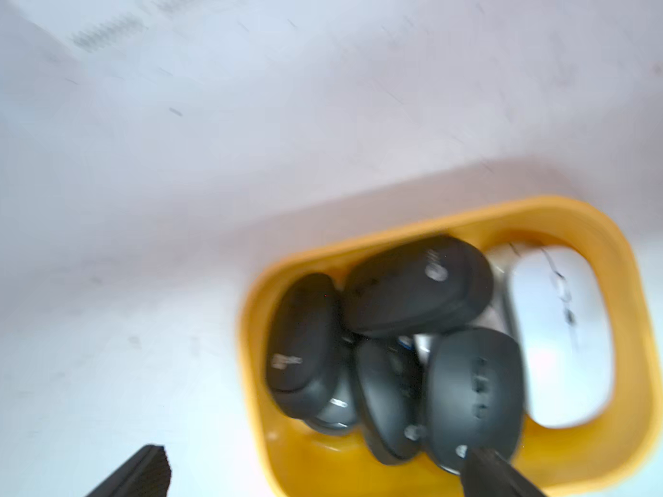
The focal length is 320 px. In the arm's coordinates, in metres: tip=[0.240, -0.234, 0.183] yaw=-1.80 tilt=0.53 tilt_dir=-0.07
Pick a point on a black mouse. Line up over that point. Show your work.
Black mouse: at (475, 374)
Where the gripper would land: (328, 375)
Gap right in the picture ~ 0.091 m
Gap up in the picture ~ 0.003 m
Picture right, in the arm's axes = (cos(yaw), sin(yaw)) = (cos(-1.80), sin(-1.80)) = (-0.227, -0.974)
Picture up, in the arm's axes = (-sin(yaw), cos(yaw)) = (0.974, -0.227)
Move = gap right * picture right + gap up * picture up = 0.091 * (-0.227, -0.974) + 0.003 * (0.974, -0.227) = (-0.018, -0.089) m
New position = tip + move = (0.240, -0.234) + (-0.018, -0.089) = (0.222, -0.323) m
Length of the move = sqrt((-0.018)**2 + (-0.089)**2) = 0.091 m
Lined up before the move (within 0.02 m)? 0.091 >= 0.02, so no
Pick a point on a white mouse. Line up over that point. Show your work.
White mouse: at (561, 326)
Where the gripper would land: (328, 375)
Gap right in the picture ~ 0.146 m
Gap up in the picture ~ 0.029 m
Picture right, in the arm's axes = (cos(yaw), sin(yaw)) = (cos(-1.80), sin(-1.80)) = (-0.227, -0.974)
Picture up, in the arm's axes = (-sin(yaw), cos(yaw)) = (0.974, -0.227)
Move = gap right * picture right + gap up * picture up = 0.146 * (-0.227, -0.974) + 0.029 * (0.974, -0.227) = (-0.005, -0.149) m
New position = tip + move = (0.240, -0.234) + (-0.005, -0.149) = (0.235, -0.383) m
Length of the move = sqrt((-0.005)**2 + (-0.149)**2) = 0.149 m
Lined up before the move (within 0.02 m)? 0.149 >= 0.02, so no
